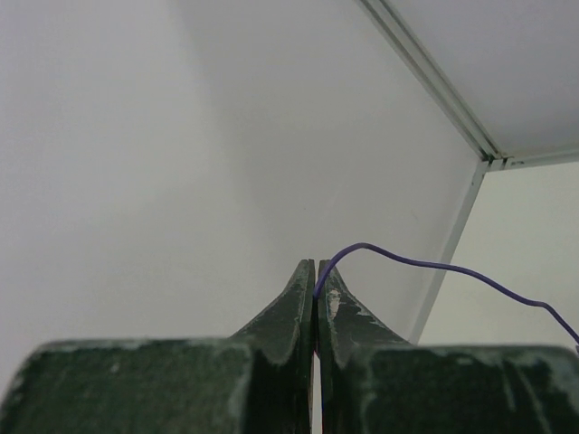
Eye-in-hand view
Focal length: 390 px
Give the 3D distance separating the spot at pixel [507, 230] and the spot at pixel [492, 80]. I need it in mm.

247

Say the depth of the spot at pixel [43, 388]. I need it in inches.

1.3

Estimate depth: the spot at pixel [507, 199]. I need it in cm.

62.0

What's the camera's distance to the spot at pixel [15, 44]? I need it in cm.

38.4

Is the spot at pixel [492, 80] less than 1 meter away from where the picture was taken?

yes

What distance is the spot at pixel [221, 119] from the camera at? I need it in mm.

484

